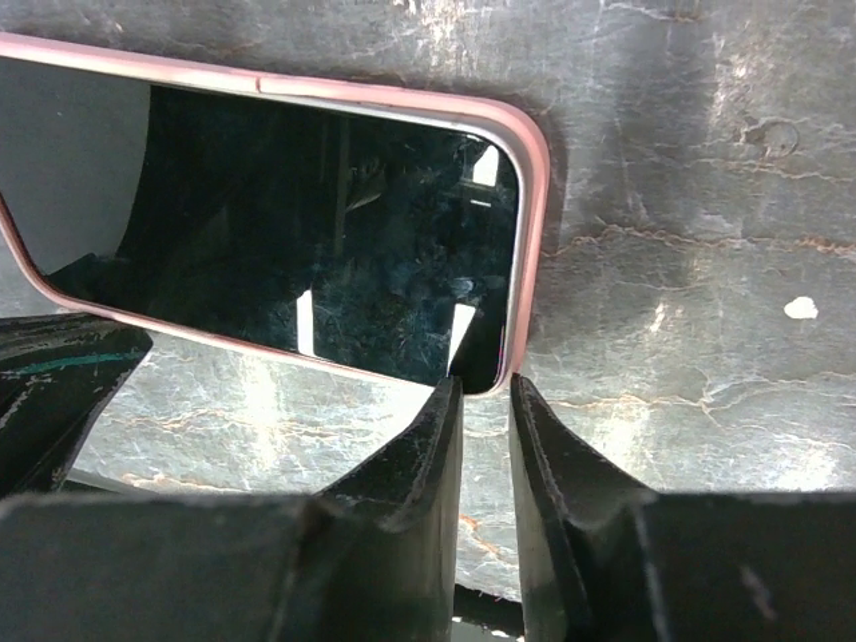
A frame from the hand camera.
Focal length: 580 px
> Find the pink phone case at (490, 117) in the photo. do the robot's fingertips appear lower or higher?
lower
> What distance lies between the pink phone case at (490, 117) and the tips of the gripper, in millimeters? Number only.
67
